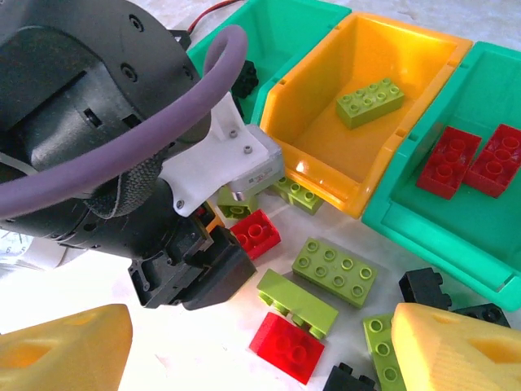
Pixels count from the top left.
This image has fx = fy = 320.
What is the separation between the fingertips and the yellow bin located at (339, 162) in centimetres?
25.9 cm.
For alignment with the teal bin located at (478, 252), is a rightward move of the end effector required?
Yes.
from the fingertips, is the lime brick located at (335, 270) under 7.9 cm away
No.
